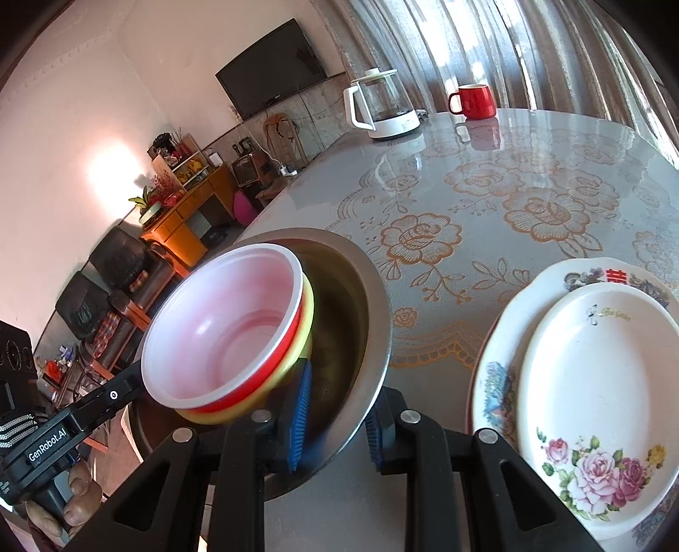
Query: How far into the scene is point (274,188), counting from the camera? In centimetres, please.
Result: Point (274,188) appears at a camera distance of 204.1 centimetres.
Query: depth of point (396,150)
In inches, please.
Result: The estimated depth of point (396,150) from the camera is 18.2 inches.
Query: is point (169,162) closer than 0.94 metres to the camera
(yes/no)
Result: No.
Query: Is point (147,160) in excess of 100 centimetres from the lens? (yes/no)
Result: Yes.
